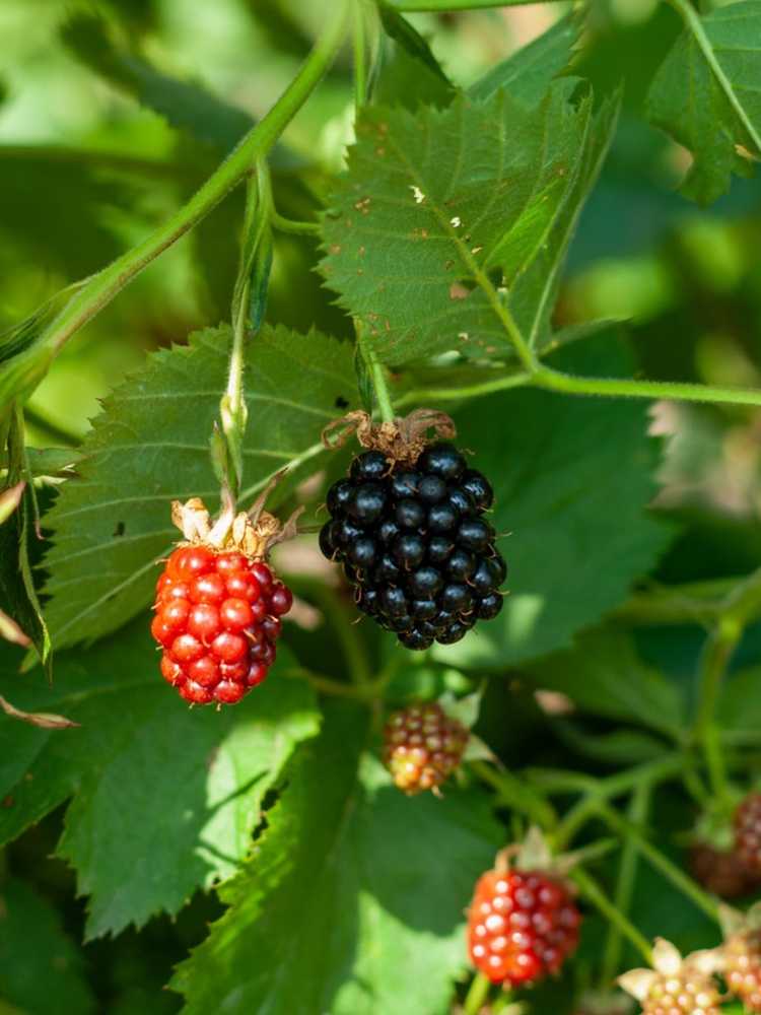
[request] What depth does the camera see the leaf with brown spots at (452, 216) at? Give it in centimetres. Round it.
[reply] about 21 cm
